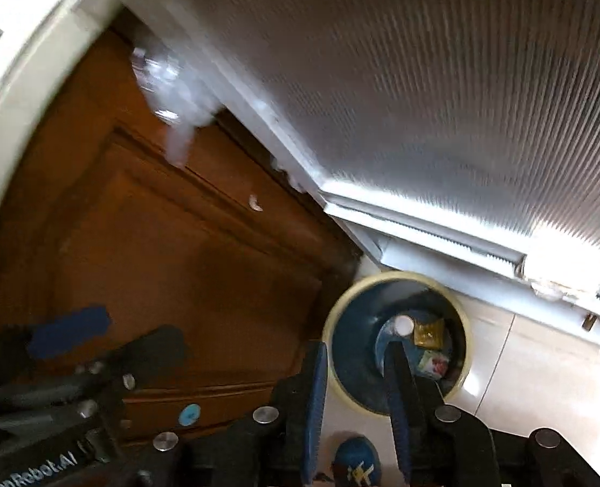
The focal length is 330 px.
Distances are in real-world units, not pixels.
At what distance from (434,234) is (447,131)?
15.5 cm

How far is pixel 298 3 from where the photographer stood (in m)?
0.122

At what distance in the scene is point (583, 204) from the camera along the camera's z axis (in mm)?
152

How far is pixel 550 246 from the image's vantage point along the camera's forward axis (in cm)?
21.7

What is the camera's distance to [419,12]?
10.0 centimetres

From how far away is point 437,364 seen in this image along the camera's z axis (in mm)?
584

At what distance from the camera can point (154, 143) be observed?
259 mm

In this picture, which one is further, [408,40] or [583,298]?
[583,298]

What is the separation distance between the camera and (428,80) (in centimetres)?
14.2

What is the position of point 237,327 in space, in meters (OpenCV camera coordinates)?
(-0.090, 0.117, 0.453)

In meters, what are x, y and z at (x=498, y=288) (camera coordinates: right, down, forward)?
(0.357, 0.078, 0.520)

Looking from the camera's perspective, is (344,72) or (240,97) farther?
(240,97)

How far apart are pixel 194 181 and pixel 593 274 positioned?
1.254 ft

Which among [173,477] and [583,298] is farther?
[583,298]

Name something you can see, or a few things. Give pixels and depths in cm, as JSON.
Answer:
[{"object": "trash", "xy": [428, 336], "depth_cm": 60.5}, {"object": "bin", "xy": [353, 360], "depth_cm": 56.5}]

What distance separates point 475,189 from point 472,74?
11.9 centimetres

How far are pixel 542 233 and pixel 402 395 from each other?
219 mm

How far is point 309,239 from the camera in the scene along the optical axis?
0.531 metres
